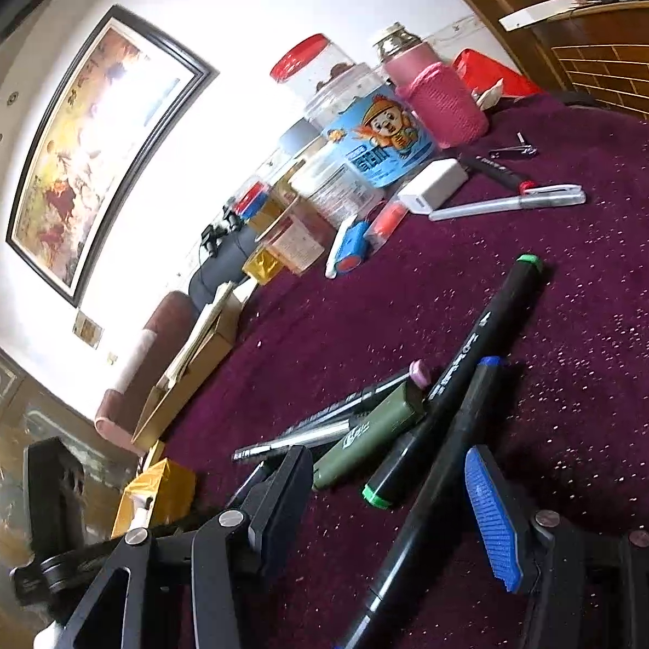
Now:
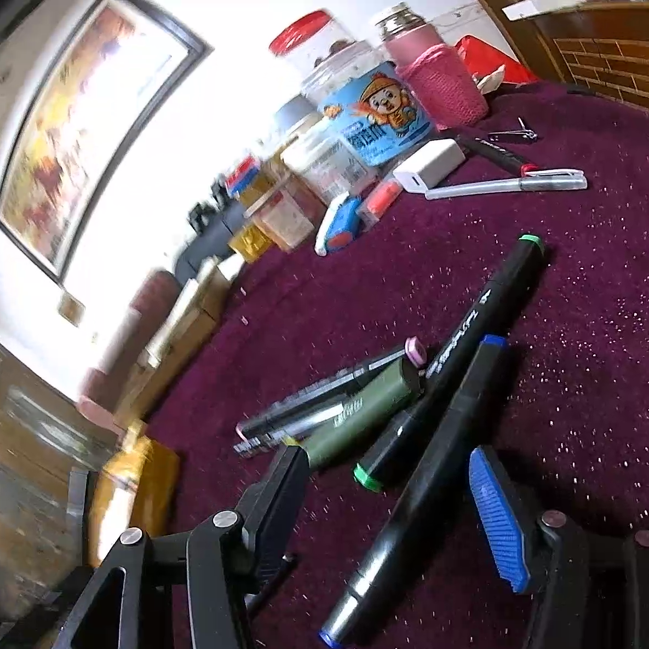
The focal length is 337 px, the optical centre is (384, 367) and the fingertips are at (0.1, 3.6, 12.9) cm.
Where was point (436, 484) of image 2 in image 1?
[441, 500]
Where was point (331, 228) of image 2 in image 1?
[340, 251]
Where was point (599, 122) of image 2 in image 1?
[596, 134]
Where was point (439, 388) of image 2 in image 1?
[441, 409]
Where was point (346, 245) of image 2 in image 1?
[354, 268]
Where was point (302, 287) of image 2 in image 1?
[313, 310]
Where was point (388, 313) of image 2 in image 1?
[395, 336]
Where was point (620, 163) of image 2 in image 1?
[617, 175]
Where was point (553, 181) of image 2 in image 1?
[552, 197]
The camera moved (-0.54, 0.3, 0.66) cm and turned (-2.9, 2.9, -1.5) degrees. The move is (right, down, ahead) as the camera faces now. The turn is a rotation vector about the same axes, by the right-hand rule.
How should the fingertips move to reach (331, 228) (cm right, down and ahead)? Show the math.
In image 1: (340, 251)
Lens distortion: small
Without the rotation = (340, 251) rotated by (2.9, -2.9, 1.5) degrees = (325, 229)
Disparity in x = 325 − 331 = -6 px, too small to triangulate
Depth by eye ≈ 32.0 cm
Right of the camera ≈ -5.4 cm
Down from the camera ≈ -14.2 cm
Offset = (right, down, depth) − fingertips = (-5.4, -14.2, 32.0) − (0.1, 3.6, 12.9) = (-5.5, -17.8, 19.1) cm
Between the fingers? no
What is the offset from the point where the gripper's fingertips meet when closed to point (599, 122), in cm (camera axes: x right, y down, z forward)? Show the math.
In image 1: (596, 134)
Lens distortion: too large to triangulate
Depth by eye ≈ 15.4 cm
Right of the camera ≈ 15.4 cm
Down from the camera ≈ -17.5 cm
Offset = (right, down, depth) − fingertips = (15.4, -17.5, 15.4) − (0.1, 3.6, 12.9) = (15.3, -21.1, 2.5) cm
Between the fingers? no
